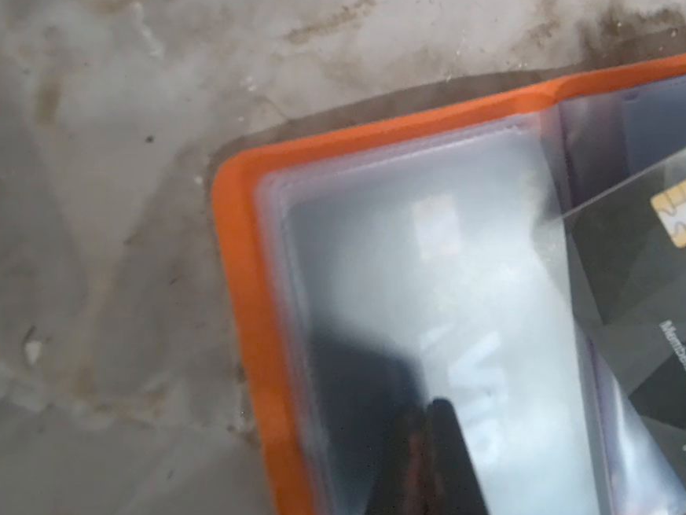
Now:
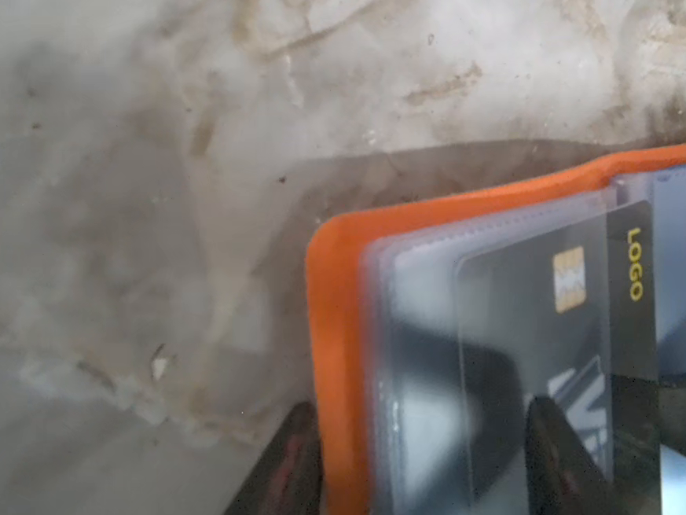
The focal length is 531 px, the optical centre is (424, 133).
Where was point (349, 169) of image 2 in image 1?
[228, 121]
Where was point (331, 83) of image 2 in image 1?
[194, 28]
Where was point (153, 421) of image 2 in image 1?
[35, 409]
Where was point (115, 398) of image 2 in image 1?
out of view
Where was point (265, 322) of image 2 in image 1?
[150, 293]
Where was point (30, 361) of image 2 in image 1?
out of view
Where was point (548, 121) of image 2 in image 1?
[461, 47]
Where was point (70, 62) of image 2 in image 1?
out of view
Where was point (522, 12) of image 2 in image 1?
out of view
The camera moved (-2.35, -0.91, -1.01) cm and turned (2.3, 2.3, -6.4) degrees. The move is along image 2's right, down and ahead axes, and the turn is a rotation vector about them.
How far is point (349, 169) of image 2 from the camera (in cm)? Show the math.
Match in image 1: (228, 121)
Lens distortion: small
Corrected for the turn = (228, 121) rotated by (-2.3, -2.3, 6.4) degrees = (205, 119)
Shift in x = 205 - 349 = -144 px
Pixels from centre = 205 - 424 = -219 px
Depth = (focal length * move right - pixels from centre * move ahead) / shift = (531 * (-2.35) - (-219) * (-1.01)) / (-144) = (-1247.85 - 221.19) / (-144) = -1469.04 / (-144) = 10.2 cm
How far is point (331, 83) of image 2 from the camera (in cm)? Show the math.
Match in image 1: (194, 28)
Lens distortion: small
Corrected for the turn = (194, 28) rotated by (-2.3, -2.3, 6.4) degrees = (182, 22)
Shift in x = 182 - 331 = -149 px
Pixels from centre = 182 - 424 = -242 px
Depth = (focal length * move right - pixels from centre * move ahead) / shift = (531 * (-2.35) - (-242) * (-1.01)) / (-149) = (-1247.85 - 244.42) / (-149) = -1492.27 / (-149) = 10.0 cm
